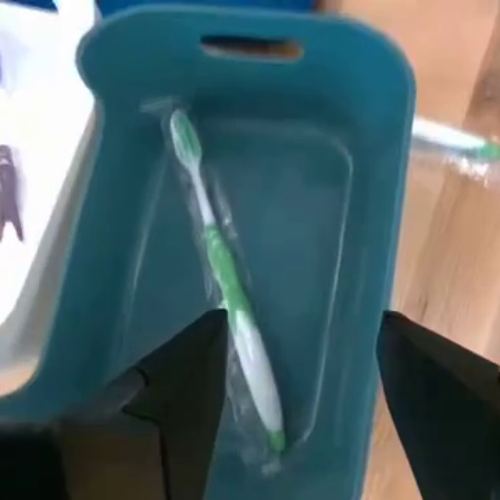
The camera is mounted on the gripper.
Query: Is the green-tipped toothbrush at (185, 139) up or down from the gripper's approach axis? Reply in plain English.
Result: In the end effector's frame, the vertical direction toward the green-tipped toothbrush at (185, 139) is up.
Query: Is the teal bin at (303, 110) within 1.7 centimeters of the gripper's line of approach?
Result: no
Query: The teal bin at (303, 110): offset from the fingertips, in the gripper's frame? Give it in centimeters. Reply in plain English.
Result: The hand-frame displacement from the fingertips to the teal bin at (303, 110) is 1.1 centimeters right, 4.2 centimeters up and 15.1 centimeters forward.
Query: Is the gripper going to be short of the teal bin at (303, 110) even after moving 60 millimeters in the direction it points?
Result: yes
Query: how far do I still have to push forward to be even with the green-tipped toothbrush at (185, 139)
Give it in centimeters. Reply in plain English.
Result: Along where the gripper points, the separation between its tips and the green-tipped toothbrush at (185, 139) is 15.8 centimeters.
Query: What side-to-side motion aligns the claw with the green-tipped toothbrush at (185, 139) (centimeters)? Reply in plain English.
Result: The lateral offset of the green-tipped toothbrush at (185, 139) from the gripper fingertips is 5.3 centimeters left.
